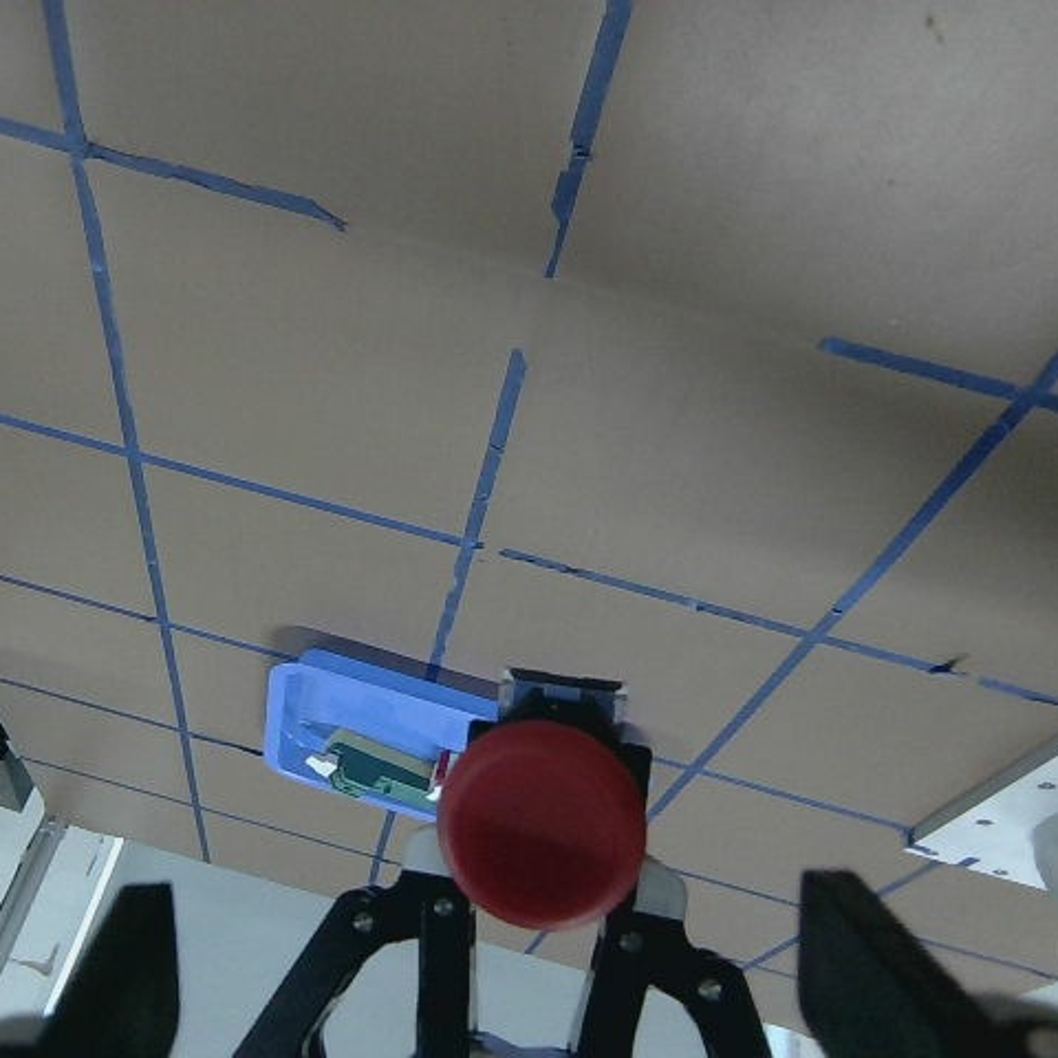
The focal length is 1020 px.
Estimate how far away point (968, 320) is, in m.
0.461
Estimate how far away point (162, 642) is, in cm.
92.8
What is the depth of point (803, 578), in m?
0.635
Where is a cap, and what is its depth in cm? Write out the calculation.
Location: (541, 816)
Edges: (542, 721), (542, 929)
Size in the image = 929 - 721 = 208 px
Actual size ~ 3.9 cm
Depth = focal length * actual size / size in the image = 1020 * 3.9 / 208 = 19.1 cm
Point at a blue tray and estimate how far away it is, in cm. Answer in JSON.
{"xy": [325, 693], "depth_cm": 92.4}
